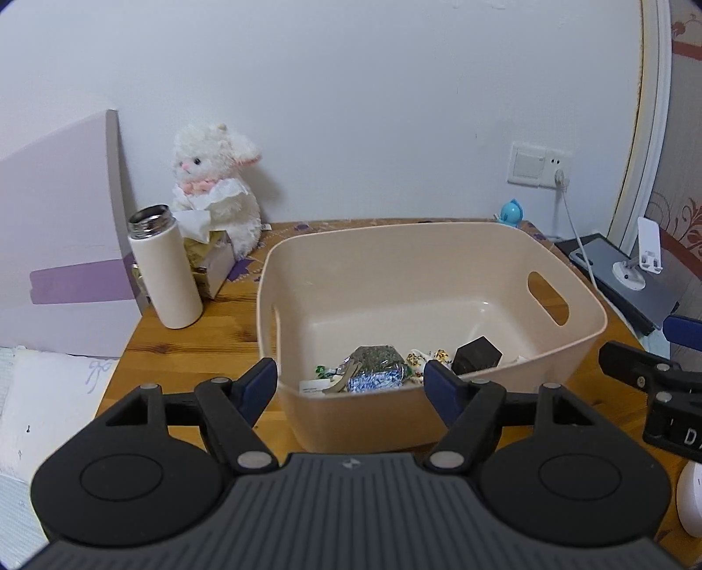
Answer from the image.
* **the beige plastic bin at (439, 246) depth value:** 369 mm.
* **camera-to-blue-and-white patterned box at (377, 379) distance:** 284 mm.
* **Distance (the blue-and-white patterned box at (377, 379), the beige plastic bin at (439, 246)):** 174 mm.
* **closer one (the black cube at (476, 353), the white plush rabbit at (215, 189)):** The black cube.
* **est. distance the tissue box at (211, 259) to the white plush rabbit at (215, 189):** 113 mm.
